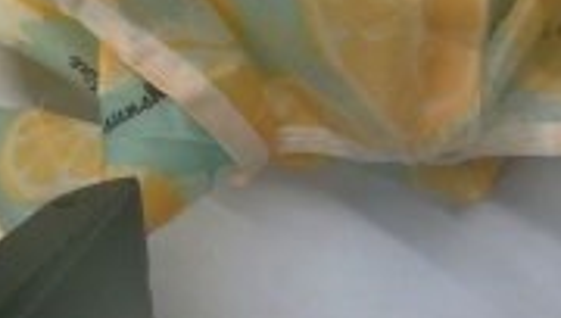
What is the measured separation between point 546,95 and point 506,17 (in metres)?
0.020

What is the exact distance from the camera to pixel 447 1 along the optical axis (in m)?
0.119

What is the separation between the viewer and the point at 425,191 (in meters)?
0.179

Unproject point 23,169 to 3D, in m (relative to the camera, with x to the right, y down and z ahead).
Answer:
(-0.057, 0.002, 0.163)

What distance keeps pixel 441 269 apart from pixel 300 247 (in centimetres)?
3.8

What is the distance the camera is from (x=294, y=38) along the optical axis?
12.4 cm

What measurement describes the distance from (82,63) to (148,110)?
1.21 inches

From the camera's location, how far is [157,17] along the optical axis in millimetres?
134

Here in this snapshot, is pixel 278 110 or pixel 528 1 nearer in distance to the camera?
pixel 528 1

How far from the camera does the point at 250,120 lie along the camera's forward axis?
139 mm

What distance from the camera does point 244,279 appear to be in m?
0.187

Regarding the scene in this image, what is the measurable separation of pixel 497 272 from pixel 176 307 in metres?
0.087

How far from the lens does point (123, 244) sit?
0.300 ft

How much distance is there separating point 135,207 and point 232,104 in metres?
0.044

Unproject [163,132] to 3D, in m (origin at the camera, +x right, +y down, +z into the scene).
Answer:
(-0.022, -0.005, 0.138)

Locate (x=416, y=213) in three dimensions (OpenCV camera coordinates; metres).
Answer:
(0.037, 0.015, 0.179)

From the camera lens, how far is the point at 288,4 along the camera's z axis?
0.120 metres

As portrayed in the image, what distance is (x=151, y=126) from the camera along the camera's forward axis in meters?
0.138

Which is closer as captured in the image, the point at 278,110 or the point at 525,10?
the point at 525,10

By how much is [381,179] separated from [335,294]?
0.033 metres
